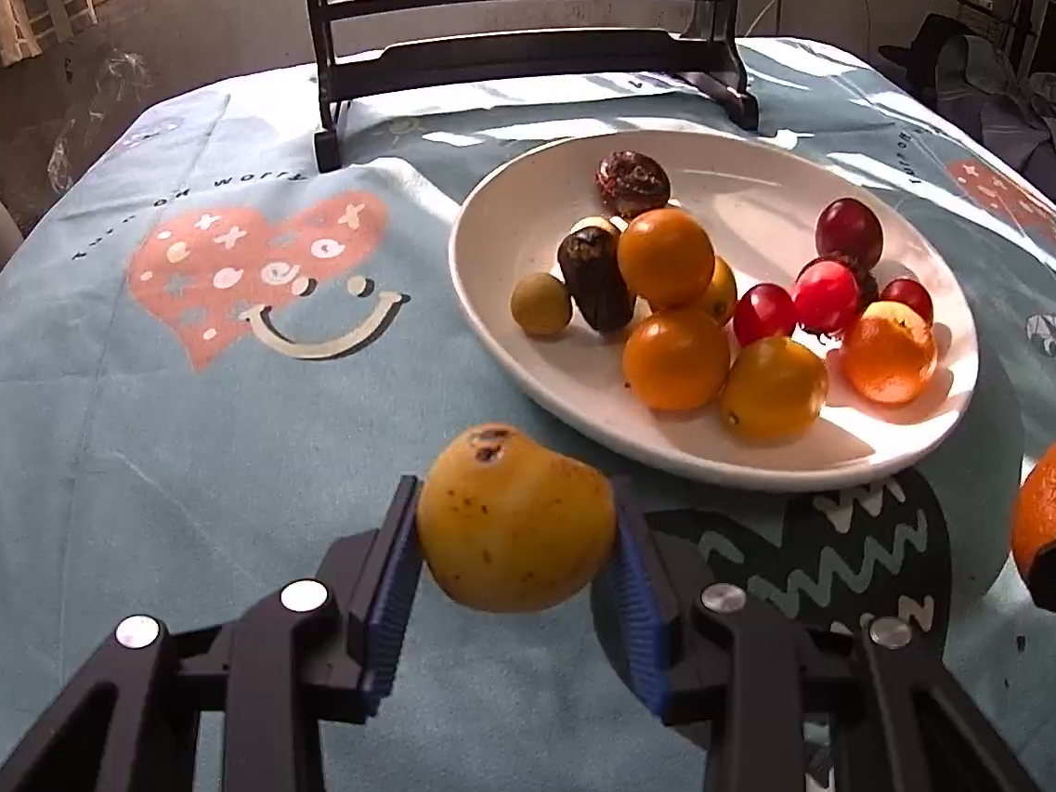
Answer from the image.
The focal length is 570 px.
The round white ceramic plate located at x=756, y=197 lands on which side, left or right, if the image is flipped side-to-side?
left
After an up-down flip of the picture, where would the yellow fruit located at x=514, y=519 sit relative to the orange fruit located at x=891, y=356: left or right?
left
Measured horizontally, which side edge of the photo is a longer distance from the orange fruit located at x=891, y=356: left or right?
left
